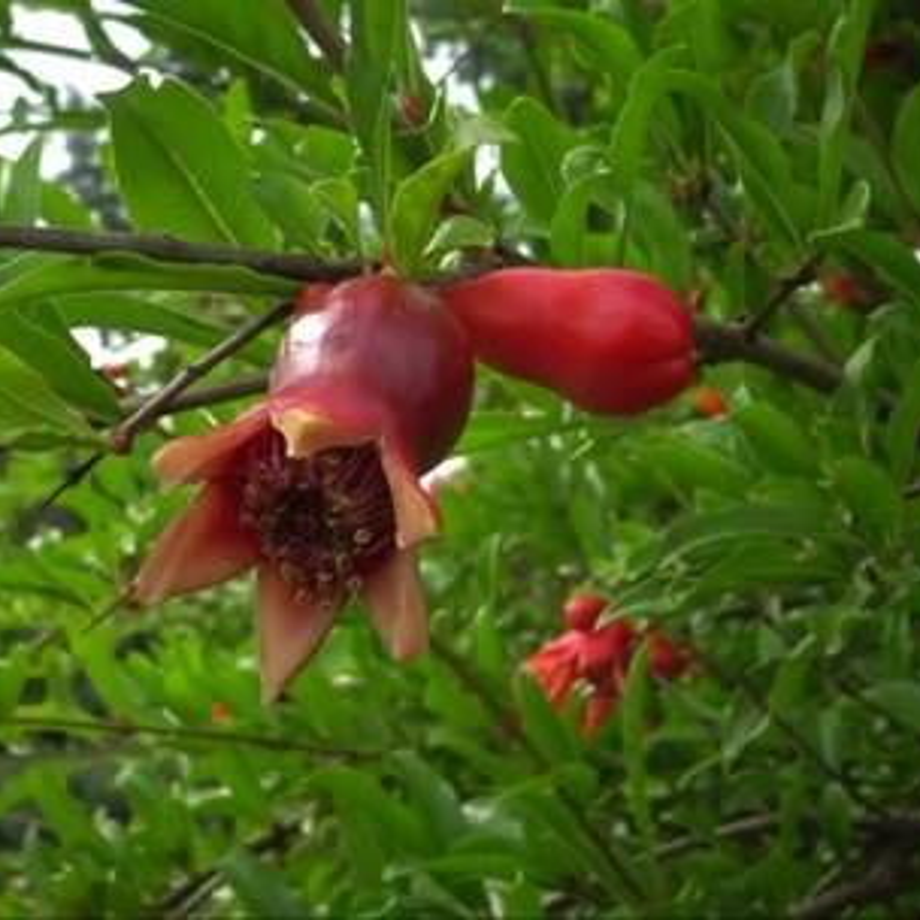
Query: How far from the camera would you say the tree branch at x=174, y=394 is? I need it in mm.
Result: 340
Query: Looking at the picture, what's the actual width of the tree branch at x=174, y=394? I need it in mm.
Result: 2
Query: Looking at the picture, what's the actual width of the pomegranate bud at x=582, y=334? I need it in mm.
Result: 18
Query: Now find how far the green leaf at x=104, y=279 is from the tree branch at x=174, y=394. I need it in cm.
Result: 2.5
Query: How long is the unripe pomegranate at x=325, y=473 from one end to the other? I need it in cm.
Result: 5.9
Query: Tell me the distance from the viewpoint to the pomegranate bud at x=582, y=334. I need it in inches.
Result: 13.3
